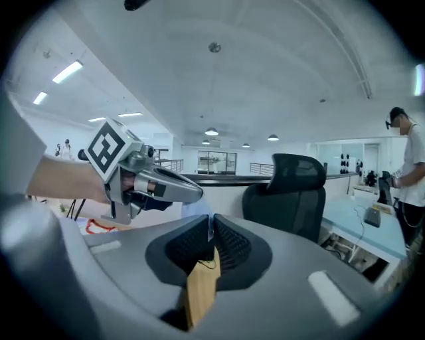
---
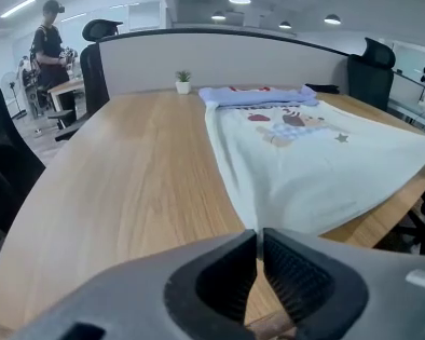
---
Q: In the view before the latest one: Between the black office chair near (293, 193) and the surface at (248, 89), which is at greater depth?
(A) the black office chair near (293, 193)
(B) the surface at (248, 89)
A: (B) the surface at (248, 89)
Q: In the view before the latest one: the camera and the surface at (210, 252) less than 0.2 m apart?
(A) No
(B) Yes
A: (A) No
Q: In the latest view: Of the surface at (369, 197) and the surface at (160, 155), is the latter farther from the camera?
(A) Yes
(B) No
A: (A) Yes
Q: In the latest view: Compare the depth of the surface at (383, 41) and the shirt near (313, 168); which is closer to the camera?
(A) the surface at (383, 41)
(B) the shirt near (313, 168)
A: (B) the shirt near (313, 168)
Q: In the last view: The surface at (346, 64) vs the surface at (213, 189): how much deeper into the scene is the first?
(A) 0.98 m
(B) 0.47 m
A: (B) 0.47 m
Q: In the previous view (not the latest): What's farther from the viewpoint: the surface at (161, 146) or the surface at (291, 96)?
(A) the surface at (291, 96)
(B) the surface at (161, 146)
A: (B) the surface at (161, 146)
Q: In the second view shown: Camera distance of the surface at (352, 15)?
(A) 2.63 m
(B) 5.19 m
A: (A) 2.63 m
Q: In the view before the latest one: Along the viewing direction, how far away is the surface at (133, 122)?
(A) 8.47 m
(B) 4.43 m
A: (B) 4.43 m
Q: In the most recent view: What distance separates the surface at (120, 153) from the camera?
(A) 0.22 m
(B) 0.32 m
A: (B) 0.32 m
